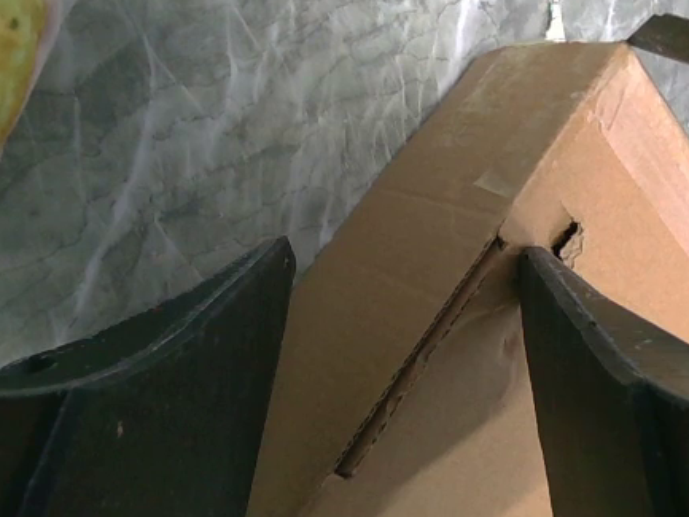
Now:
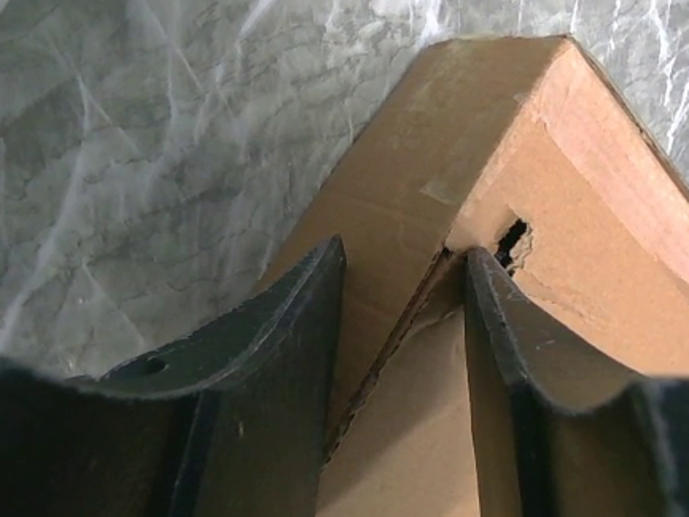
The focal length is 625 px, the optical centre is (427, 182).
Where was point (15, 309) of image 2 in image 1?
[94, 263]
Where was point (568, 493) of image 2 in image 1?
on the gripper
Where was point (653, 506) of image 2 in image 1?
on the gripper
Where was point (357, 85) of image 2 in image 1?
[406, 41]
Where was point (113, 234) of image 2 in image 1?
[182, 190]
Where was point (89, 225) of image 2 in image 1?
[159, 181]
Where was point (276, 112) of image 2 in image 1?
[330, 69]
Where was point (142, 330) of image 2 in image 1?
hidden
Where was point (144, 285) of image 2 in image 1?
[212, 241]
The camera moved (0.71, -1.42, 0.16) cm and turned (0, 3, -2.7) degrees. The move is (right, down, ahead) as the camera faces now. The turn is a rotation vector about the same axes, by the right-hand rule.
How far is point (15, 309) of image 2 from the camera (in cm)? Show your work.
Match in image 1: (94, 263)
Lens distortion: small
With the camera's turn undone = (94, 263) rotated by (0, -3, 2.7) degrees = (47, 248)
Disparity in y = 248 - 309 = -61 px
Pixels from centre = 248 - 182 = 66 px
Depth = (focal length · move down - pixels from centre · move ahead) / disparity = (625 · (-1.42) - 66 · 0.16) / (-61) = (-887.5 - 10.56) / (-61) = -898.06 / (-61) = 14.7 cm
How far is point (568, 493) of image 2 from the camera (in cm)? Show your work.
Match in image 1: it moves with the camera, so can't triangulate
Depth ≈ 5.3 cm
